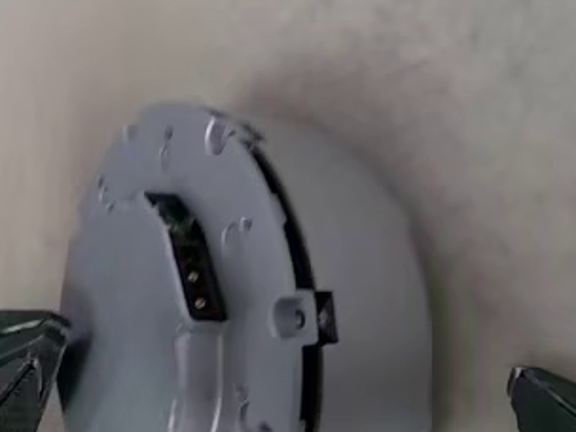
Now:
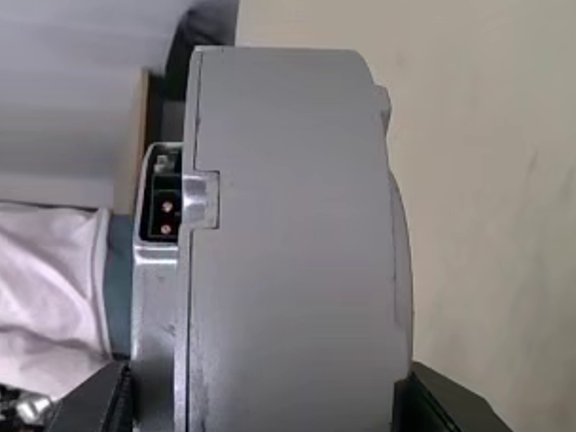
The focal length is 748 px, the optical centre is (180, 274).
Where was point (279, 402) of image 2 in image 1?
moved
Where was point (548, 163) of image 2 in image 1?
[4, 168]
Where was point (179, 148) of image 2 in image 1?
on the gripper
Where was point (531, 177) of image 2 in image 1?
out of view
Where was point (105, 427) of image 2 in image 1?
on the gripper
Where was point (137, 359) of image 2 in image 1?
on the gripper
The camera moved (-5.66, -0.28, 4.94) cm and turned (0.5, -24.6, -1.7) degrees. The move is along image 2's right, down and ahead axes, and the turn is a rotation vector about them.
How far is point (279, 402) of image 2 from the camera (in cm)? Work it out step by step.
Same point in image 1: it moved, so can't triangulate
Depth ≈ 8.5 cm
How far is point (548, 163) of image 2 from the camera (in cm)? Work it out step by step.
Same point in image 1: (4, 168)
Lens distortion: small
With the camera's turn undone = (4, 168) rotated by (-0.5, 24.6, 1.7) degrees = (333, 175)
Disparity in x = 333 − 548 = -215 px
Pixels from centre = 333 − 180 = 153 px
Depth = (focal length × move right − pixels from centre × move ahead) / disparity = (748 × (-5.66) − 153 × 4.94) / (-215) = (-4233.68 − 755.82) / (-215) = -4989.5 / (-215) = 23.2 cm
